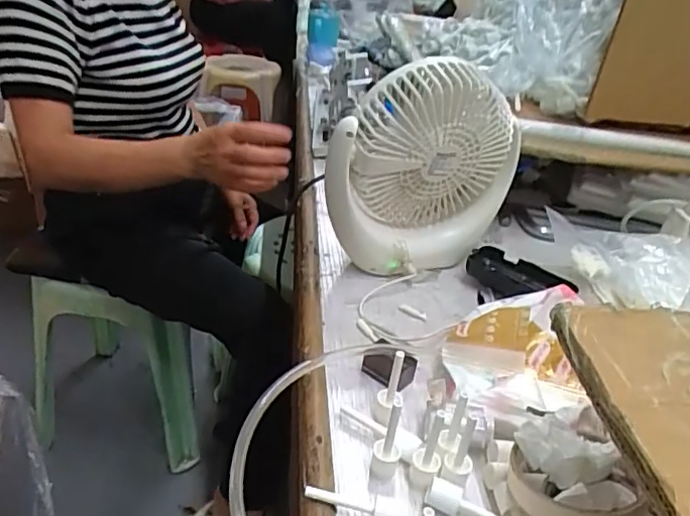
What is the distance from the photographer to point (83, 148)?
2.249 ft

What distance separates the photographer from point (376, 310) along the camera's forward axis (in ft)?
1.857

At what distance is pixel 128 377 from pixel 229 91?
1471mm

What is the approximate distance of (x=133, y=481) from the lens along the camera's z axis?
45.81 inches

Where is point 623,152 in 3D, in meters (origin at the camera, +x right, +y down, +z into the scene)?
(0.338, -0.128, 0.708)

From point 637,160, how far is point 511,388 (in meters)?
0.422

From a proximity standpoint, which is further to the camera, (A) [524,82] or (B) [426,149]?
(A) [524,82]

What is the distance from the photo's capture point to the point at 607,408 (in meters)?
0.283

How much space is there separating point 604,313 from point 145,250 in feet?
2.493

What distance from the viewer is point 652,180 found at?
773 millimetres

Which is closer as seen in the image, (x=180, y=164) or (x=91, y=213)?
(x=180, y=164)

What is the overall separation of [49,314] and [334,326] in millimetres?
740

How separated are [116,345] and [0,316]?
0.634m

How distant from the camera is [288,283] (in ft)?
3.620

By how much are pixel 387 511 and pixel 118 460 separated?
1.039m

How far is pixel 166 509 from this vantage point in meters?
1.109

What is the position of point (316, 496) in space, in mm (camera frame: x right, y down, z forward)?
(-18, 151, 369)

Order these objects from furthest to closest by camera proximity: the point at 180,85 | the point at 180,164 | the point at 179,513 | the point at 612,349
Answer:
the point at 179,513, the point at 180,85, the point at 180,164, the point at 612,349

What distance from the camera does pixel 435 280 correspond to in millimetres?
612

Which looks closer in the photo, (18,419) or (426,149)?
(426,149)

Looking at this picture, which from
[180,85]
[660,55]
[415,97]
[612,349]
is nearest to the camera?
[612,349]

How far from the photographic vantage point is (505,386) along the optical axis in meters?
0.436

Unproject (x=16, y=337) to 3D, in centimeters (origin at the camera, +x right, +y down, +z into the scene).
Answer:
(-103.4, 24.9, 184.1)
